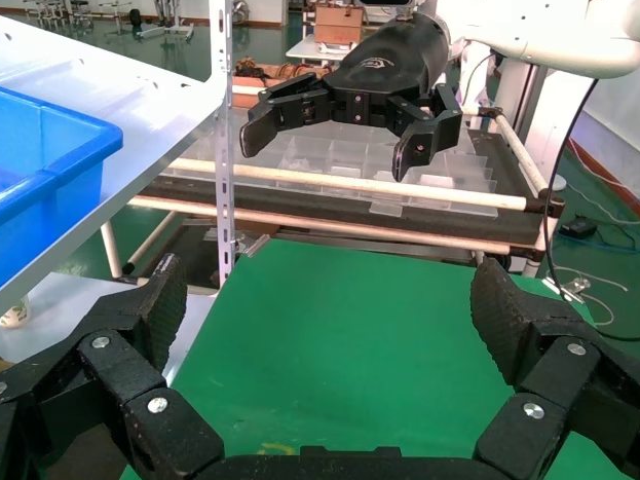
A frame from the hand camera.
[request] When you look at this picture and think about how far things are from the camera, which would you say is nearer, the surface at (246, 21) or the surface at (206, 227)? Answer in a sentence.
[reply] Between the surface at (246, 21) and the surface at (206, 227), the lens is nearest to the surface at (206, 227).
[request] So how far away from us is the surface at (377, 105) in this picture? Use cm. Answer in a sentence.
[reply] The surface at (377, 105) has a depth from the camera of 32.3 cm.
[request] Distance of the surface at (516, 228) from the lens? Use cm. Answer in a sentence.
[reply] From where the picture was taken, the surface at (516, 228) is about 96.2 cm away.
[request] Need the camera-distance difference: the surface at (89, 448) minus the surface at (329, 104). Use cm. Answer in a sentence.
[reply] Along the viewing axis, the surface at (89, 448) lies beyond the surface at (329, 104) by 19.7 cm.
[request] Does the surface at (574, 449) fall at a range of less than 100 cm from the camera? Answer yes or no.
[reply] yes
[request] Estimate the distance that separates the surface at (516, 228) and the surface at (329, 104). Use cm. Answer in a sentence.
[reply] The surface at (516, 228) and the surface at (329, 104) sit about 75.7 cm from each other.
